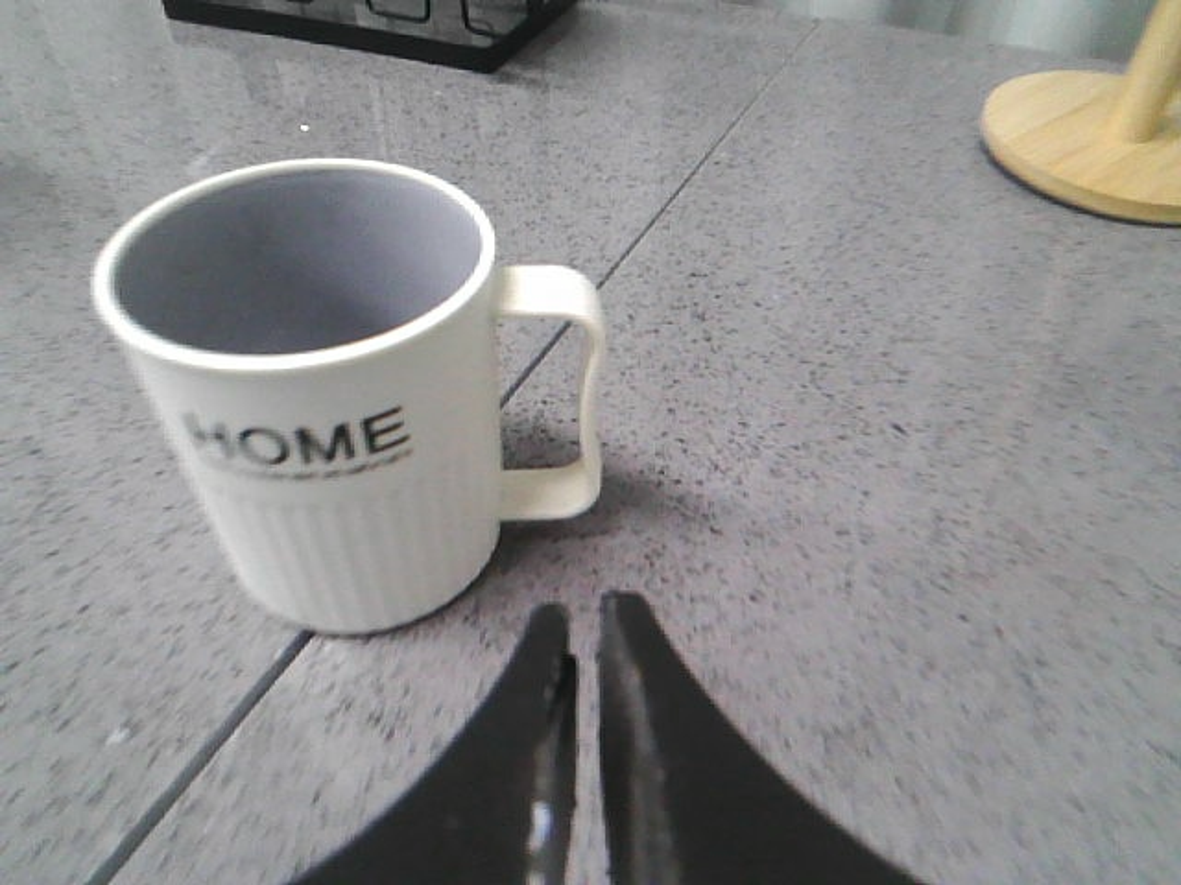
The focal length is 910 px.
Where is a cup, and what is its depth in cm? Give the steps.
Location: (301, 308)
Edge pixels: (274, 163), (485, 562)
Apparent size = sqrt((485 - 274)^2 + (562 - 163)^2) = 451 px
True size ≈ 11.3 cm
Distance = focal length * true size / apparent size = 910 * 11.3 / 451 = 22.8 cm
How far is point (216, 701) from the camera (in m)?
0.224
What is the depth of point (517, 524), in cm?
26.5
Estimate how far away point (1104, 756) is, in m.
0.215
